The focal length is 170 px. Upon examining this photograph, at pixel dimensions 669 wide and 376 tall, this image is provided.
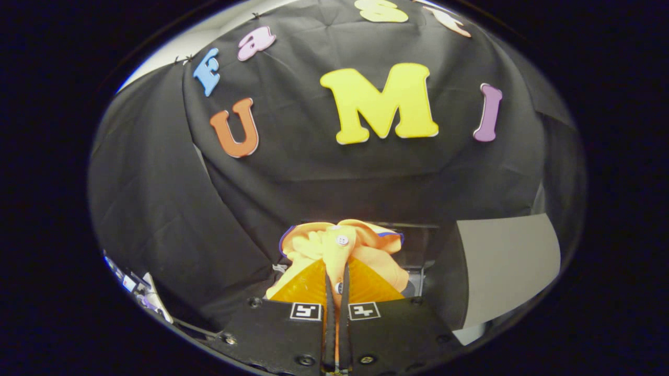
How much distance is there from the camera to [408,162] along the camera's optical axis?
1.973 feet

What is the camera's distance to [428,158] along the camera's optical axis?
57.3cm

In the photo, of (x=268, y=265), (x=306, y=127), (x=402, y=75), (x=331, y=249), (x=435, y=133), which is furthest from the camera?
(x=268, y=265)

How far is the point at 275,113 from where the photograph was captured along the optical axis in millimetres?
579

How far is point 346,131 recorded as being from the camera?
0.57 metres

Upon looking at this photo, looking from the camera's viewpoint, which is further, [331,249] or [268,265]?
[268,265]

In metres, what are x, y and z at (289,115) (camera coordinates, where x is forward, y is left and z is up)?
(0.576, 0.193, 0.337)

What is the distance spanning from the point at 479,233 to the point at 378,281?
0.34 m

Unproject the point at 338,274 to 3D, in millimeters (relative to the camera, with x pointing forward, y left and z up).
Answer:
(108, 1, -70)

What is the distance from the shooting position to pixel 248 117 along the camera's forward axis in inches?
23.80

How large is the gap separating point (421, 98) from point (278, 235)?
46.60 inches

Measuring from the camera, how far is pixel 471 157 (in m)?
0.52

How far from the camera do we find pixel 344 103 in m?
0.50

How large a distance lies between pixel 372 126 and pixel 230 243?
111.8 cm

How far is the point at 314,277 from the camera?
0.336 ft

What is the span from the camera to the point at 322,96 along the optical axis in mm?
505

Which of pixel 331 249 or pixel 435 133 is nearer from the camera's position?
pixel 331 249

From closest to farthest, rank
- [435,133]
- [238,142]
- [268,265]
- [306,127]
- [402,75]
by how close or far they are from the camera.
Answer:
[402,75] → [435,133] → [306,127] → [238,142] → [268,265]

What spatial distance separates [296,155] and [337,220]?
443 millimetres

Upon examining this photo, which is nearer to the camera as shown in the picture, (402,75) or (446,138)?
(402,75)

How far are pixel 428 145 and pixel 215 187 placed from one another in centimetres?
110.3

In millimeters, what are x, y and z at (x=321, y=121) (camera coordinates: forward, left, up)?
(568, 67, 290)

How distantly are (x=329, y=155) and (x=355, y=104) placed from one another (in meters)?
0.25
